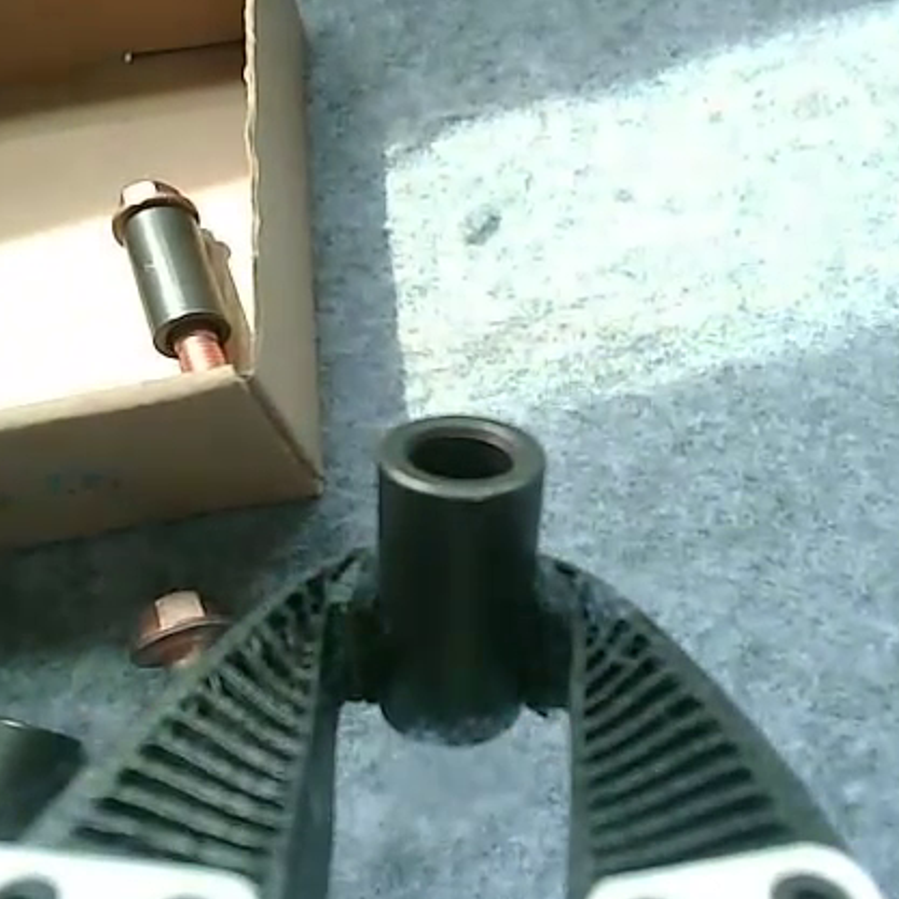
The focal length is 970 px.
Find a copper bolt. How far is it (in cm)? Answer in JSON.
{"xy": [177, 624], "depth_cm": 19.1}
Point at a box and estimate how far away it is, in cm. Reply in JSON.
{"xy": [16, 57], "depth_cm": 28.0}
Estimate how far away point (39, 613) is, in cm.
21.1
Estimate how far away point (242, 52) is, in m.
0.284
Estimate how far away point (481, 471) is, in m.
0.110
